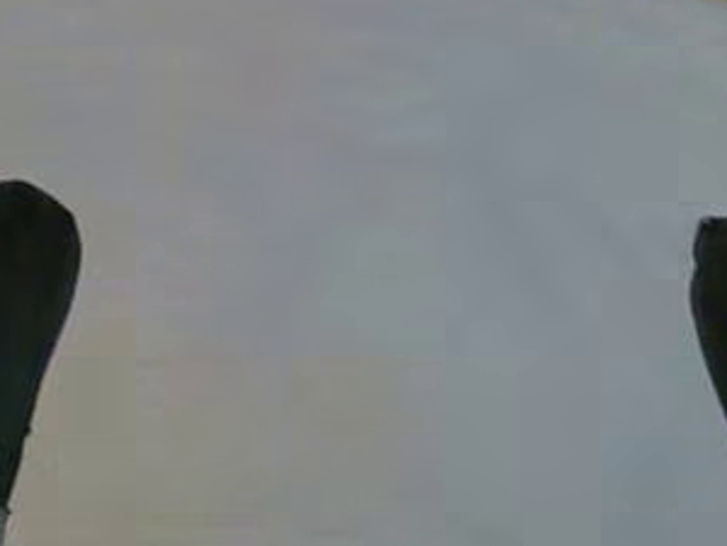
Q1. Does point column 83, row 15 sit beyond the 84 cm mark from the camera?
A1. No.

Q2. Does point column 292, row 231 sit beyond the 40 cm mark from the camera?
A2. No.

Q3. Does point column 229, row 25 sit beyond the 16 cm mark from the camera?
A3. Yes.

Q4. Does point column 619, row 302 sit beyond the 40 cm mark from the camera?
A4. No.

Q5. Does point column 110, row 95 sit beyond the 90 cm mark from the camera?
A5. No.

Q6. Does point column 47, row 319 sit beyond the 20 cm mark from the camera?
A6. No.

